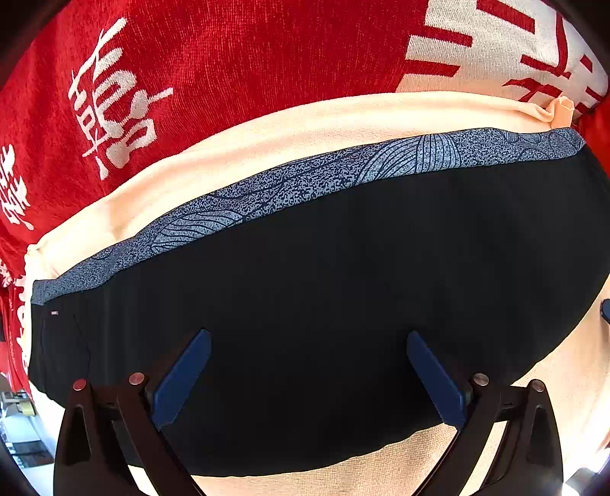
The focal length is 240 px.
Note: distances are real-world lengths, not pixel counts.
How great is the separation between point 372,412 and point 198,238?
0.166 m

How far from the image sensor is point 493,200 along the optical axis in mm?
129

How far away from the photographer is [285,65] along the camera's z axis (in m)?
0.125

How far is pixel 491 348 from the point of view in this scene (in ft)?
0.332

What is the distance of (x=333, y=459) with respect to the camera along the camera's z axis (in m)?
0.097

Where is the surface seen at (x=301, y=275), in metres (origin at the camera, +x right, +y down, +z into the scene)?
(-0.003, 0.010, 0.141)

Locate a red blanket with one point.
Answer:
(228,57)

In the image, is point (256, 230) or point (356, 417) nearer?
point (356, 417)

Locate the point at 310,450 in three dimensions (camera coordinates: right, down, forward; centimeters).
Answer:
(0.2, 11.0, 10.3)

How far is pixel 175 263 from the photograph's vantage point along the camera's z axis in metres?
0.163

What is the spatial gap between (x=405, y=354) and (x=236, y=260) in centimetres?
11.9

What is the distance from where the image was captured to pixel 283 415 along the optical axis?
11.6 cm

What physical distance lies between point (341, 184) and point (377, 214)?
0.033 metres

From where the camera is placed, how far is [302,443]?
0.106 metres

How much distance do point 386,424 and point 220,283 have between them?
0.135m

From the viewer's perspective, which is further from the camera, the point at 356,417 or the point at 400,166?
the point at 400,166

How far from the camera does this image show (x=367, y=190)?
0.488ft
